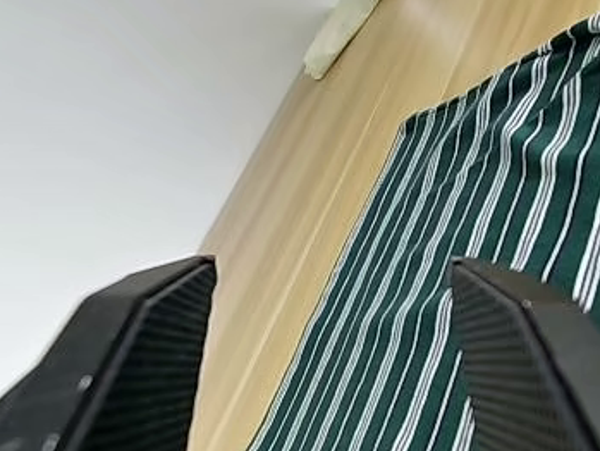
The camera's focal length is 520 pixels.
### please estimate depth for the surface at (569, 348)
65 millimeters

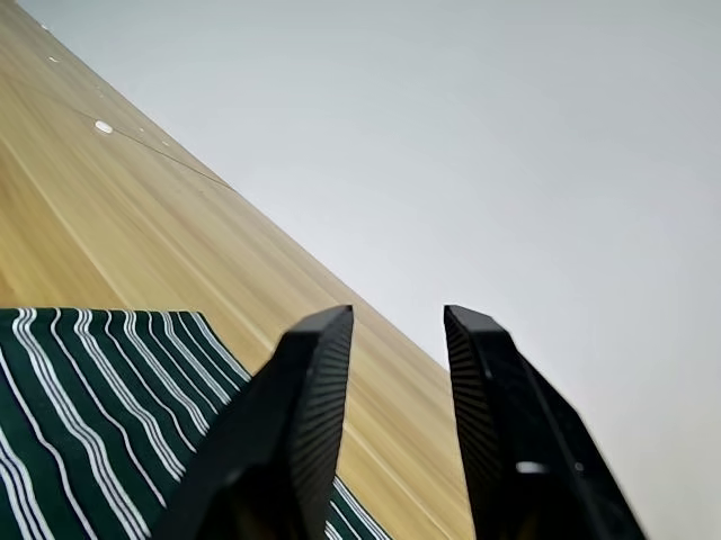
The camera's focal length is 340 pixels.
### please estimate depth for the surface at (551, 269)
583 millimeters

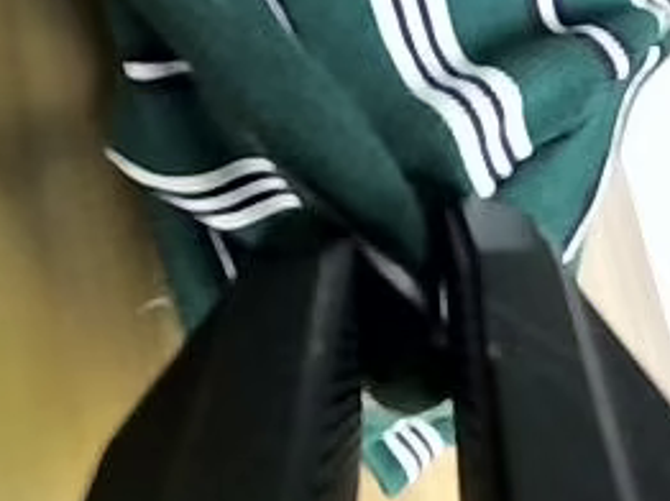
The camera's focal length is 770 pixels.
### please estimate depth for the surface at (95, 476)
65 millimeters

